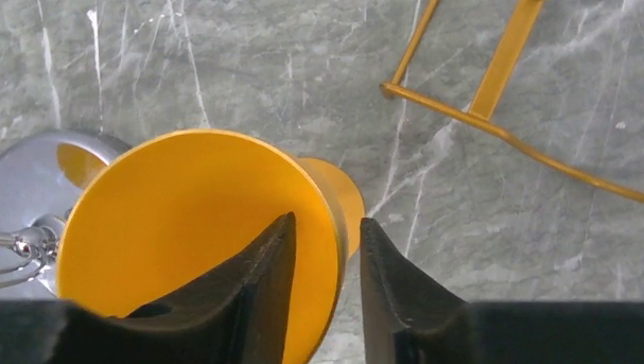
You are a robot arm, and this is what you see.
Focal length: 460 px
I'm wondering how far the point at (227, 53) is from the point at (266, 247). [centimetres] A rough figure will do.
22

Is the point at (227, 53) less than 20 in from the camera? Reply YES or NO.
YES.

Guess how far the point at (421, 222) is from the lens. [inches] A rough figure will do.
11

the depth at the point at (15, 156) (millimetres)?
322

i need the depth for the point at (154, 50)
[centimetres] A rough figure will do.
32

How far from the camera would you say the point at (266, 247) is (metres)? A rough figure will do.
0.11

